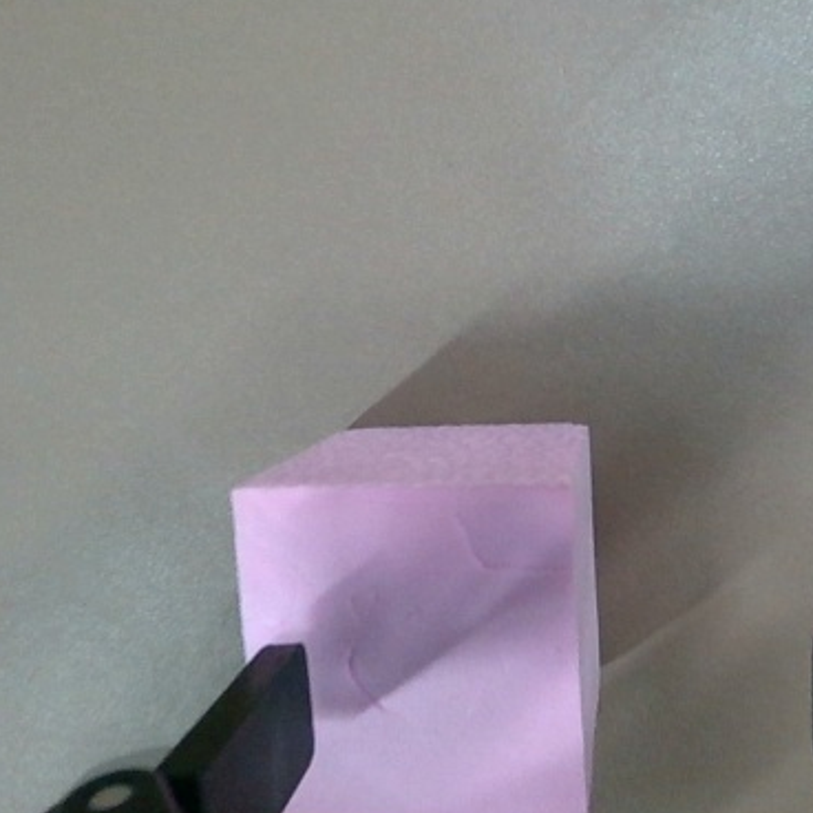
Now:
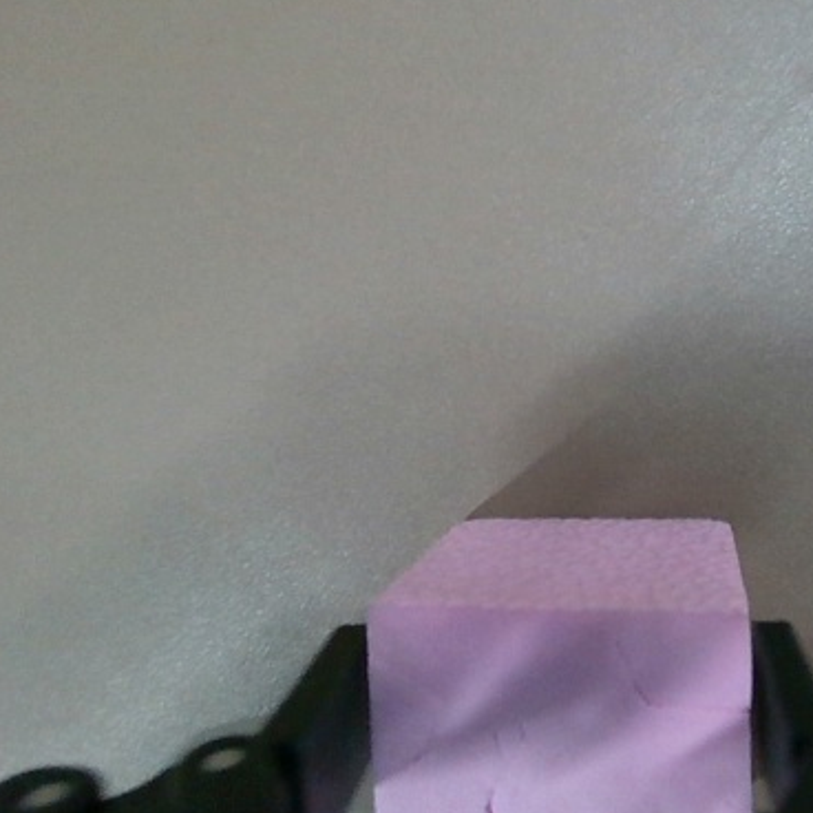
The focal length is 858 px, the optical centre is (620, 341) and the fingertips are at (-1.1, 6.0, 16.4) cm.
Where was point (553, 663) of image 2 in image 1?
[399, 530]
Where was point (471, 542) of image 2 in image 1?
[345, 444]
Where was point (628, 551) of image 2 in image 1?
[485, 446]
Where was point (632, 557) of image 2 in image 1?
[487, 450]
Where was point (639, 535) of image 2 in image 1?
[501, 435]
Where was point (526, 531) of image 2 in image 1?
[399, 435]
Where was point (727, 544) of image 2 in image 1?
[578, 440]
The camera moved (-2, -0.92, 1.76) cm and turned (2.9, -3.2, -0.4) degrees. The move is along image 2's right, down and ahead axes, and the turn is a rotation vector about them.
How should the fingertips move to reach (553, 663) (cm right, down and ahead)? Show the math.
In image 1: (399, 530)
Lens distortion: small
Without the rotation = (399, 530) rotated by (-2.9, 3.2, 0.4) degrees = (446, 572)
Disparity in x = 446 - 553 = -107 px
Pixels from centre = 446 - 620 = -174 px
Depth = (focal length * move right - pixels from centre * move ahead) / disparity = (858 * (-2) - (-174) * 1.76) / (-107) = (-1716 - (-306.24)) / (-107) = -1409.76 / (-107) = 13.2 cm
Right of the camera = (x - centre x) * depth / focal length = (553 - 620) * 13.2 / 858 = -1.0 cm
Down from the camera = (y - centre y) * depth / focal length = (663 - 341) * 13.2 / 858 = 5.0 cm
From the fingertips = (right, down, depth) - fingertips = (-1.0, 5.0, 13.2) - (-1.1, 6.0, 16.4) = (0.1, -1.0, -3.2) cm
Between the fingers? maybe
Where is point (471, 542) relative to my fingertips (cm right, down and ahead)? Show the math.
In image 1: (345, 444)
Lens distortion: small
Without the rotation = (345, 444) rotated by (-2.9, 3.2, 0.4) degrees = (394, 485)
Disparity in x = 394 - 471 = -77 px
Pixels from centre = 394 - 620 = -226 px
Depth = (focal length * move right - pixels from centre * move ahead) / disparity = (858 * (-2) - (-226) * 1.76) / (-77) = (-1716 - (-397.76)) / (-77) = -1318.24 / (-77) = 17.1 cm
Right of the camera = (x - centre x) * depth / focal length = (471 - 620) * 17.1 / 858 = -3.0 cm
Down from the camera = (y - centre y) * depth / focal length = (542 - 341) * 17.1 / 858 = 4.0 cm
From the fingertips = (right, down, depth) - fingertips = (-3.0, 4.0, 17.1) - (-1.1, 6.0, 16.4) = (-1.9, -2.0, 0.7) cm
Between the fingers? no
